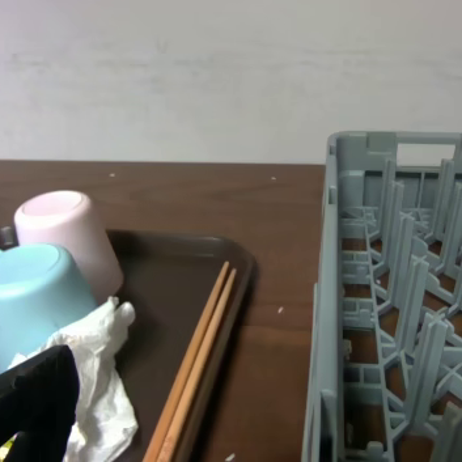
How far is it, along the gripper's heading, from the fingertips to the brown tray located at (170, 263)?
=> approx. 28.1 cm
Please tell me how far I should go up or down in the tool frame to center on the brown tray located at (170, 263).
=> 13.1 cm down
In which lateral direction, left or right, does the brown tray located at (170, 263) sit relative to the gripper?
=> left
